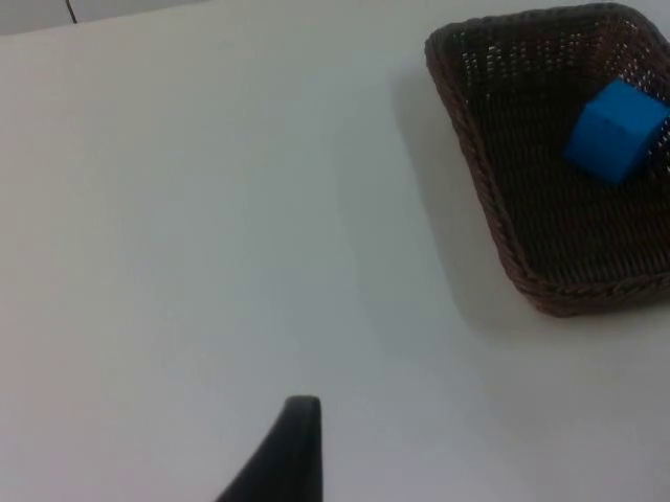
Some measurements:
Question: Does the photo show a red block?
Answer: no

